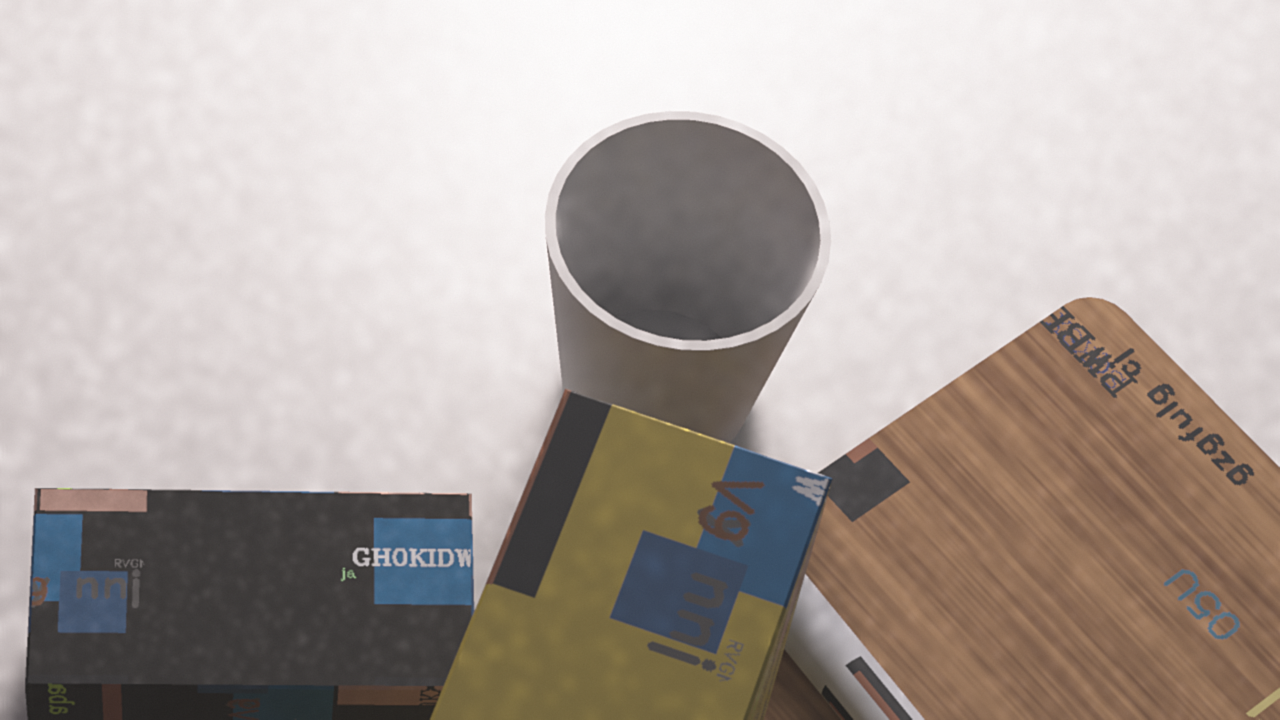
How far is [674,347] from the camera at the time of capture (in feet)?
3.35

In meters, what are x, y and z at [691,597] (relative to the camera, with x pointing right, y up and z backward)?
(0.010, -0.048, -0.755)

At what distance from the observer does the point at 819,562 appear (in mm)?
1085

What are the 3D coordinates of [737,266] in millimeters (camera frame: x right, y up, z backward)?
(29, 28, -1098)

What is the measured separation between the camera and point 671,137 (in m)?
1.07

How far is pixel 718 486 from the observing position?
769 mm

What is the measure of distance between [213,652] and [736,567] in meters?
0.24

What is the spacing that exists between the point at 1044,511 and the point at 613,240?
0.495 ft

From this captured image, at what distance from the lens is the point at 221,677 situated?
96.0cm

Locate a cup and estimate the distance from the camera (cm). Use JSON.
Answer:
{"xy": [681, 265], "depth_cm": 110.8}

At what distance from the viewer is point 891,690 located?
1045 millimetres

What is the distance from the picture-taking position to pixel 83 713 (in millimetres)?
968

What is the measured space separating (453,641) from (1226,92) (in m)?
0.36

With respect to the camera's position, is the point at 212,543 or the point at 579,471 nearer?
the point at 579,471

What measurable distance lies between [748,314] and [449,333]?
0.09m

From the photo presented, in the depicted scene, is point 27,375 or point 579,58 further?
point 579,58

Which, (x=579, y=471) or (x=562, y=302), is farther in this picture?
(x=562, y=302)

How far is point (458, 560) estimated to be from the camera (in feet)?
3.23
